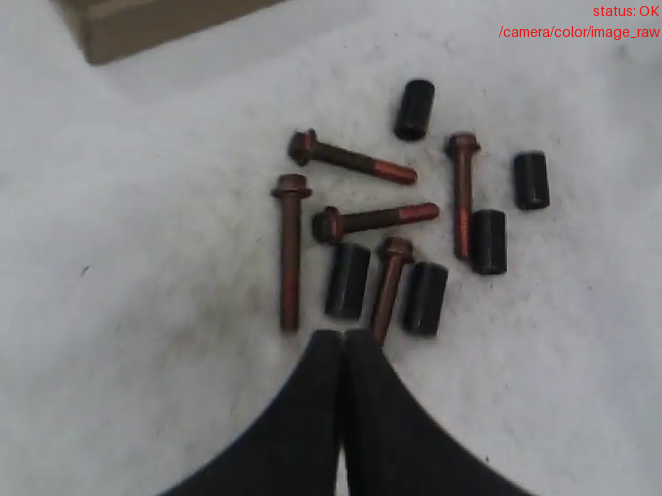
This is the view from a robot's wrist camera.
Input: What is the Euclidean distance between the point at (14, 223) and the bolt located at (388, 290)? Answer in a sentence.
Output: The vector from the point at (14, 223) to the bolt located at (388, 290) has a length of 15.9 cm.
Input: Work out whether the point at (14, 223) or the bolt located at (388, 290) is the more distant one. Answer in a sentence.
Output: For the point at (14, 223) versus the bolt located at (388, 290), the deeper object is the bolt located at (388, 290).
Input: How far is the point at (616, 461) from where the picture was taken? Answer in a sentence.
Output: The point at (616, 461) lies at roughly 27.8 cm from the camera.
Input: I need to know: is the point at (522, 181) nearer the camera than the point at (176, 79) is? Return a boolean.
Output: False
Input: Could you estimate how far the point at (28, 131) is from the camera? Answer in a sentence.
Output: Looking through the camera, the point at (28, 131) is about 21.0 cm away.
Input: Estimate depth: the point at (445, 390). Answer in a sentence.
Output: The point at (445, 390) sits 25.1 cm from the camera.
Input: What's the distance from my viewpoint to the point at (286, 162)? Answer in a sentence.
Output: Seen from the camera, the point at (286, 162) lies at a depth of 25.0 cm.
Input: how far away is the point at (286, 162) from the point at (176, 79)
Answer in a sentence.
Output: The distance of the point at (176, 79) from the point at (286, 162) is about 6.3 cm.
